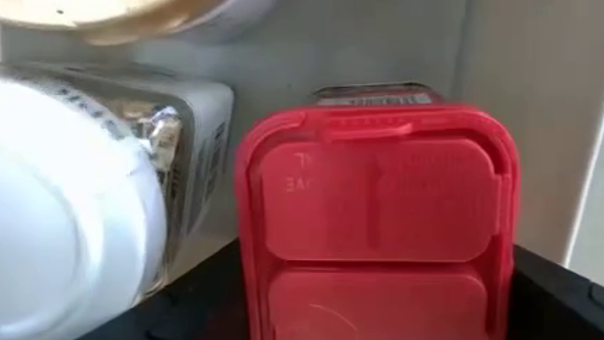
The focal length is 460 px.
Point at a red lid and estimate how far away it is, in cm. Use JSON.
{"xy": [372, 276], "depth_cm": 7.9}
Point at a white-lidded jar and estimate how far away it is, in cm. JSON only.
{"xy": [10, 207], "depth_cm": 6.4}
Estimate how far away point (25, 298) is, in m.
0.068
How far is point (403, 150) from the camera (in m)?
0.074
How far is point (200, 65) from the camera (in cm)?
16.0
